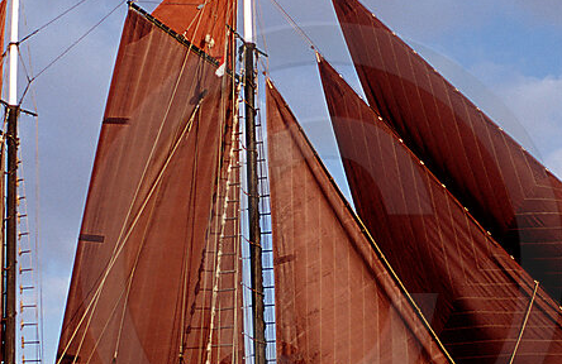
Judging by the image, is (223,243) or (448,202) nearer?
(448,202)

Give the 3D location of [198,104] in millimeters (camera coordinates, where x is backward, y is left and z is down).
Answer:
(-45353, 3837, -3601)

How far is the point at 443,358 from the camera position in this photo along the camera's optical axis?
114ft

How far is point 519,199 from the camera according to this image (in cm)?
3438

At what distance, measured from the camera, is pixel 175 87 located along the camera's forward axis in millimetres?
45613

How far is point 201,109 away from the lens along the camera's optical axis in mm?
45265

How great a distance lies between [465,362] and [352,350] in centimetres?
433

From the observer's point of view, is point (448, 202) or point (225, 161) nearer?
point (448, 202)

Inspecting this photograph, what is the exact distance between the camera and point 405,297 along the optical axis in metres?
36.1

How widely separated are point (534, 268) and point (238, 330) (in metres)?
13.7

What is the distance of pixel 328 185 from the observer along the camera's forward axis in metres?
39.2

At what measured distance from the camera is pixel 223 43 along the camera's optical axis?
155ft

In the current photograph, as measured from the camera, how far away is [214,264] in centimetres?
4326

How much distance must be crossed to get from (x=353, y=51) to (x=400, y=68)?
2835 millimetres

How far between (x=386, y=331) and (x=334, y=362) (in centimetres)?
257

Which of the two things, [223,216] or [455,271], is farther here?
[223,216]

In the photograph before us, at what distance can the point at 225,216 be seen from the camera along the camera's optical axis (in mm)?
43564

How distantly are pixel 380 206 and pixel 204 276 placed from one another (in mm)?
9456

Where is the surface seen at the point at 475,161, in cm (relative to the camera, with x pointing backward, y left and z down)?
(-3564, -725, -78)

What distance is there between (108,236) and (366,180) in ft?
43.1

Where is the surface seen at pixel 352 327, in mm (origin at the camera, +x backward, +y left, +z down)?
(-36928, -2782, 5676)
